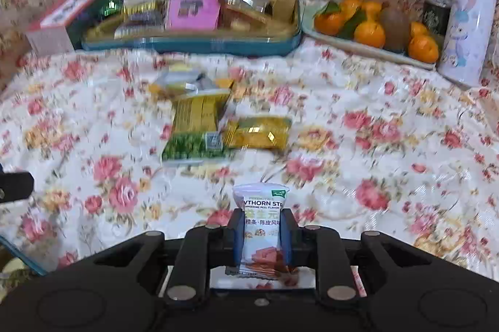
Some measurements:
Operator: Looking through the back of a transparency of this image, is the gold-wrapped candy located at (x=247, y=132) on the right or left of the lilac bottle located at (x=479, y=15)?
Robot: Right
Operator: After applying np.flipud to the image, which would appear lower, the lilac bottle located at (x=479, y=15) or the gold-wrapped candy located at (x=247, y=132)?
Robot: The lilac bottle
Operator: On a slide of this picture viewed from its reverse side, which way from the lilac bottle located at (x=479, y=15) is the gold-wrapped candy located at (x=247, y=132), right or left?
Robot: Right
